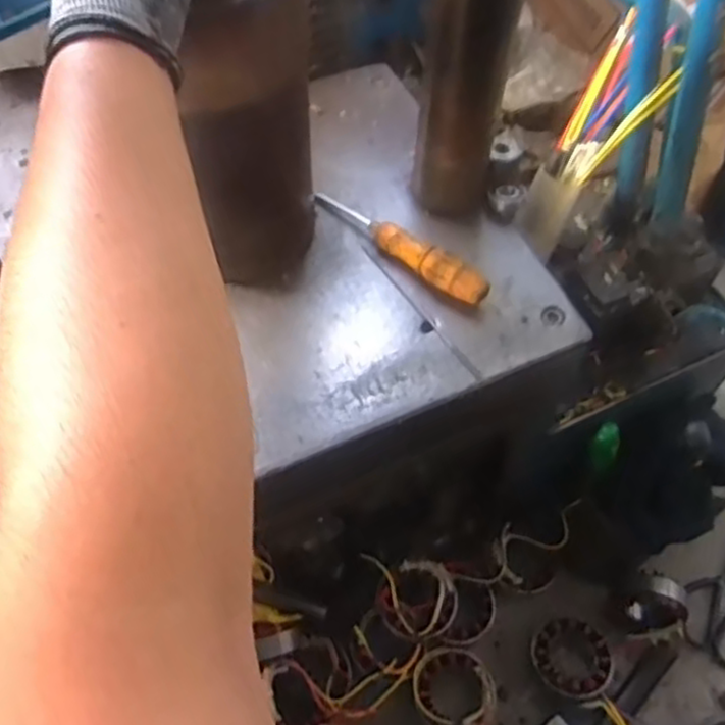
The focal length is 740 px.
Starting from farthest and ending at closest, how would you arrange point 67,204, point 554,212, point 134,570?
point 554,212, point 67,204, point 134,570

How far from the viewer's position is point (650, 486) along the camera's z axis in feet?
2.586

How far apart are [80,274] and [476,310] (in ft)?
1.334

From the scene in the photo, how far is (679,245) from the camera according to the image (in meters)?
0.757

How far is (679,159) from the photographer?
0.638m

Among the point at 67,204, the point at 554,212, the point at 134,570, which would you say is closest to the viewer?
the point at 134,570

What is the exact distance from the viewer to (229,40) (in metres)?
0.416

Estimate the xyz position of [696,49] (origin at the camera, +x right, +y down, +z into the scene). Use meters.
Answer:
(0.256, -0.240, 0.560)

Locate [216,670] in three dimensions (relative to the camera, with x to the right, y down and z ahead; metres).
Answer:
(-0.040, 0.083, 0.205)

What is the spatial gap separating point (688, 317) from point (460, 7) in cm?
36.9

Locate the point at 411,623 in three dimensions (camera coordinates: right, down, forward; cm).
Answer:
(5.5, 29.4, 85.1)

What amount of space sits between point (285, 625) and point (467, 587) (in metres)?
0.227

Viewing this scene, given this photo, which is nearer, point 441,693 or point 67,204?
point 67,204

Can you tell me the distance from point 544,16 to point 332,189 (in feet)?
1.962

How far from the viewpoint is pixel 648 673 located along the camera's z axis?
87.0cm

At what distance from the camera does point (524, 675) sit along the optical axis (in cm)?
87.3

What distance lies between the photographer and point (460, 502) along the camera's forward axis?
89.7 centimetres

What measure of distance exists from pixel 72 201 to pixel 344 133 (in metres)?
0.475

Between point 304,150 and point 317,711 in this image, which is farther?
point 317,711

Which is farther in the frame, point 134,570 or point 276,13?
point 276,13

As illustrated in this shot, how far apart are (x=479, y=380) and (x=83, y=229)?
37.2cm

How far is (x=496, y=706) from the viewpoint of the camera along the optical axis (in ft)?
2.770

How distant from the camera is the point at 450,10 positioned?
1.657ft
